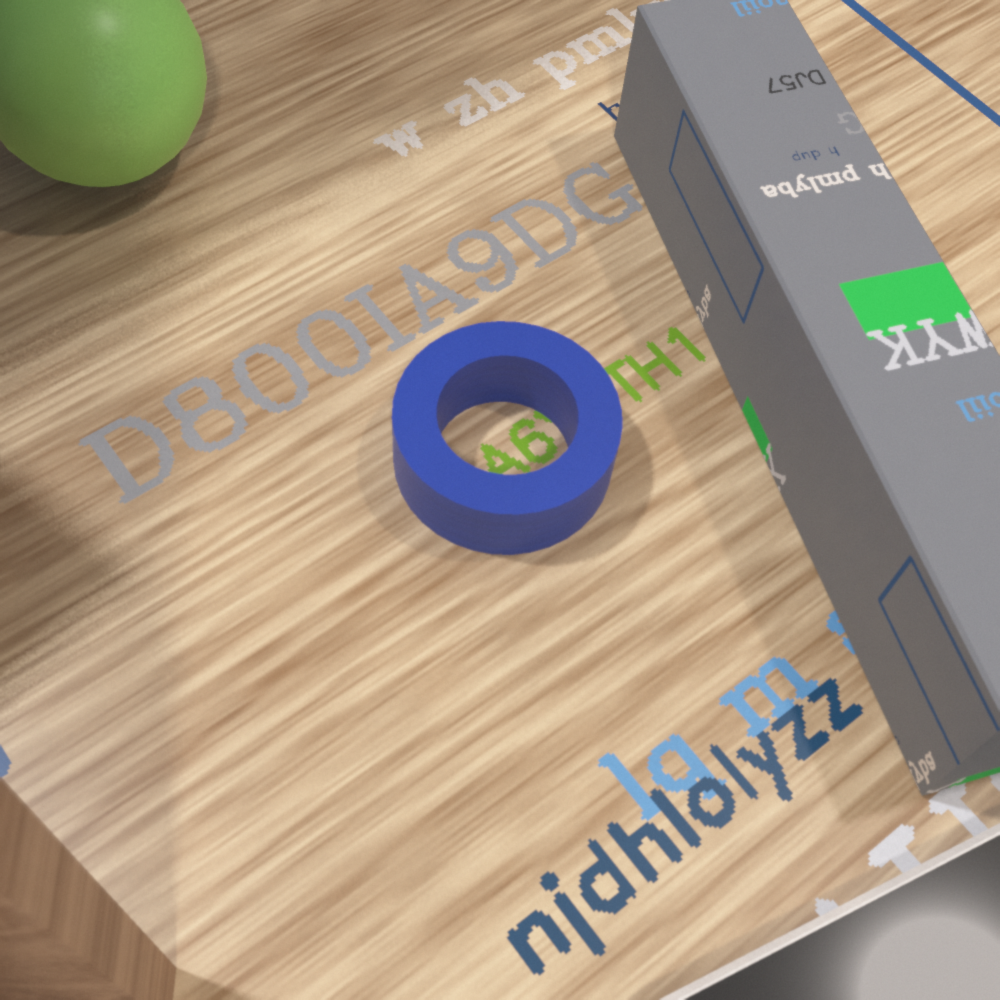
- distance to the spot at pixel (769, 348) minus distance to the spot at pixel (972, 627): 52 mm.
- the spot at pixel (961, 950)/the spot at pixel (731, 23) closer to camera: The spot at pixel (961, 950).
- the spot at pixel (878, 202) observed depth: 288 mm.
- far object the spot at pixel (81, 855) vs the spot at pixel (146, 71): The spot at pixel (146, 71).
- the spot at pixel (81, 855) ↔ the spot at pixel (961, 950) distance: 171 mm.
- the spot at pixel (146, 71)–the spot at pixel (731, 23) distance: 142 mm.
